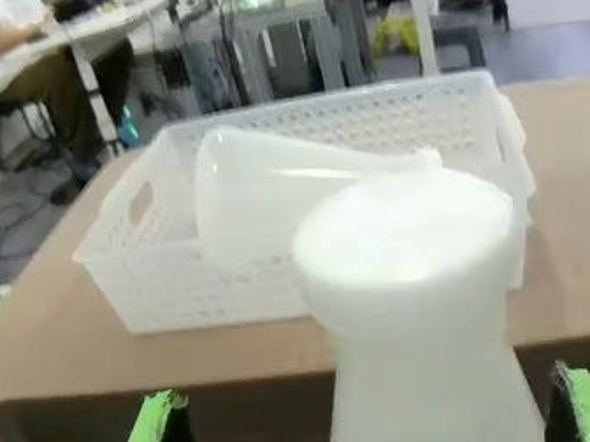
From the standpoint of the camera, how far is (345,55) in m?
2.407

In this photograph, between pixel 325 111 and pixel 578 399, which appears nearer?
pixel 578 399

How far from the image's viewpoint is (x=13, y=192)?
3347 mm

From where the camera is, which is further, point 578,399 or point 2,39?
point 2,39

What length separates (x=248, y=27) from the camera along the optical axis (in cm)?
214.0

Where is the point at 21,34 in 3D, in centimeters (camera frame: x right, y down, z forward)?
(-111.6, -75.9, 234.8)

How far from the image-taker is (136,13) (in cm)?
223.4

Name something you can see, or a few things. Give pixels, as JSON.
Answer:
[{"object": "flask", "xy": [431, 413]}]

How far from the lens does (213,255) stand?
1.213 ft

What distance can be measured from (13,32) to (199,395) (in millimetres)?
2482

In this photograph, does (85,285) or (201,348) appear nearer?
(201,348)

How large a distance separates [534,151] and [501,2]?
12.387 feet

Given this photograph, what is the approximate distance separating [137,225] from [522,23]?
12.909 feet

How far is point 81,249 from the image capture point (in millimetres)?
396

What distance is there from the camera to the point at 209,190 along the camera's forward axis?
0.421 m

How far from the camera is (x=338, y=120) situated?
52.6 centimetres

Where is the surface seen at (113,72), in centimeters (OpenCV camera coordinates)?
(-75.6, -61.3, 251.5)

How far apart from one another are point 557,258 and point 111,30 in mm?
2163
